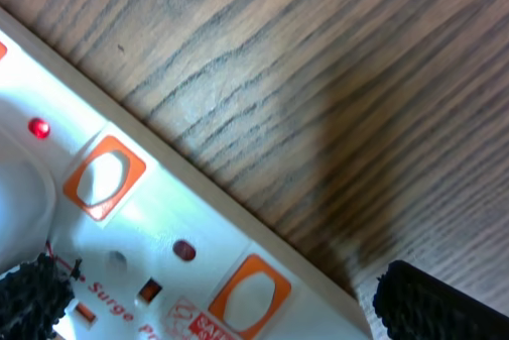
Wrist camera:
(1) In order to align with the small red light seen at 39,126, should the arm translate left or right?
A: left B: right
Solution: A: left
(2) How far forward is the small red light seen at 39,126, measured from the fingertips along where the gripper points in inches?
Solution: 0.6 inches
